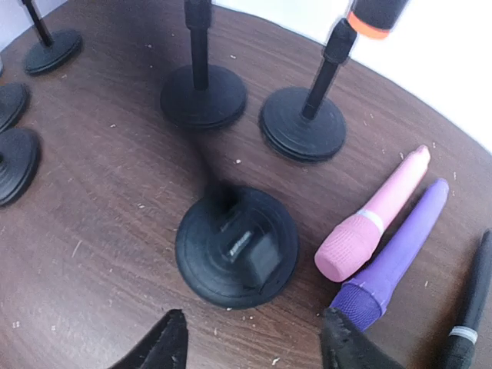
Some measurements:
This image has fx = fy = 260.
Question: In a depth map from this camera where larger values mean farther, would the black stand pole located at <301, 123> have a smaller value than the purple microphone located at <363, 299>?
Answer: no

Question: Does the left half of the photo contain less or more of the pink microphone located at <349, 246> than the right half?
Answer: less

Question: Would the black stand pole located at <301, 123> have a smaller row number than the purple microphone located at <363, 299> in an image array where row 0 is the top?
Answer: yes

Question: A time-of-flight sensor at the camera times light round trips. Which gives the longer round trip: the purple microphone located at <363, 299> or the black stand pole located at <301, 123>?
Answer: the black stand pole

